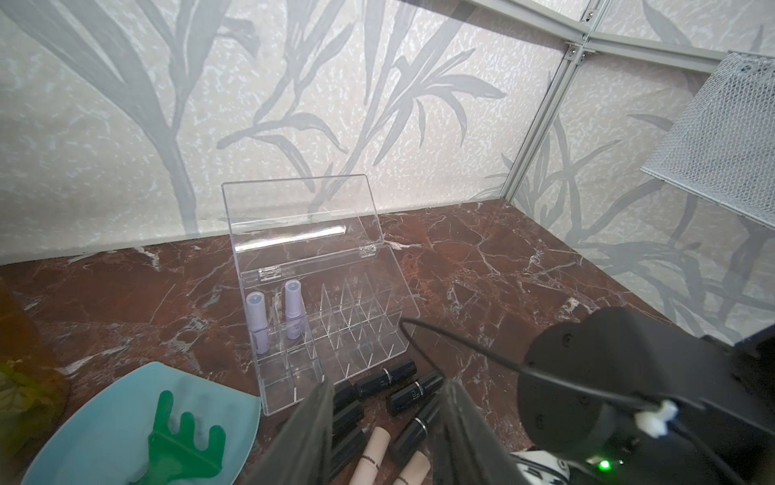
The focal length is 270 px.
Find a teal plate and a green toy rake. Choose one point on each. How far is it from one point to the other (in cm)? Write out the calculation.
Teal plate: pixel (105, 419), depth ≈ 23.8 cm
Green toy rake: pixel (181, 440), depth ≈ 23.4 cm
Gap in the image plane ≈ 7.1 cm
Depth gap = 23.8 - 23.4 = 0.4 cm
Distance = √(gap in the image plane² + depth gap²) = √(7.1² + 0.4²) = 7.1 cm
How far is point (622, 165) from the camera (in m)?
0.61
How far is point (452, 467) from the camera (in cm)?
7.5
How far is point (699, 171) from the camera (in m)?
0.43
